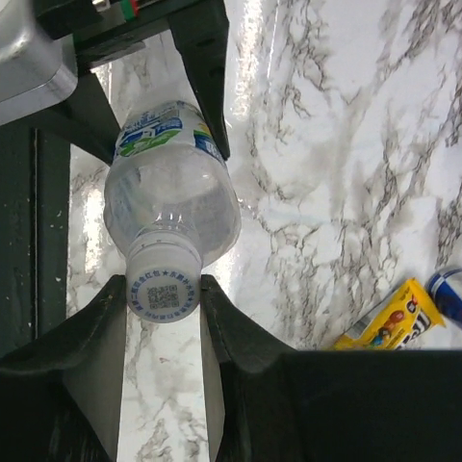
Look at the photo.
(1) With 12 o'clock as straight ahead, which is closer to the direction of the marble at (356,166) for a viewer in front of the camera looking back at it: 3 o'clock or 9 o'clock?
Solution: 9 o'clock
(2) Relative to the gripper in the camera image, which side does the marble at (356,166) occupy, right or left?
Solution: right
(3) Taking x as the pixel column, increasing rightward, which object would argmin over x return: the yellow snack packet at (407,313) or the bottle at (170,214)?
Solution: the bottle
(4) Does nudging the yellow snack packet at (407,313) toward the right edge of the picture mean closing in on the bottle at (170,214) sideways?
Solution: no
(5) In a depth image where larger numbers mean farther from the camera, which would have the larger value, the bottle at (170,214) or the marble at (356,166)?
Solution: the marble
(6) Were the two exactly the same model, which would appear tinier in this gripper's view, the marble at (356,166) or the bottle at (170,214)?
Solution: the marble
